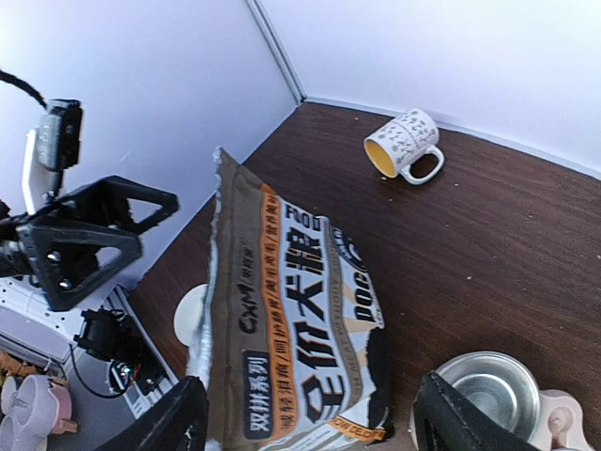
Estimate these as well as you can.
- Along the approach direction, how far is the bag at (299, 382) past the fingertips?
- The along-axis distance from the fingertips to the bag at (299, 382) works out to 8.0 cm.
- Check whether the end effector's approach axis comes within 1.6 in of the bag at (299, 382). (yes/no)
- No
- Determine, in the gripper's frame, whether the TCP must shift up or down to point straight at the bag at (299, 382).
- In the end effector's frame, pointing straight at the bag at (299, 382) requires the gripper to move down.
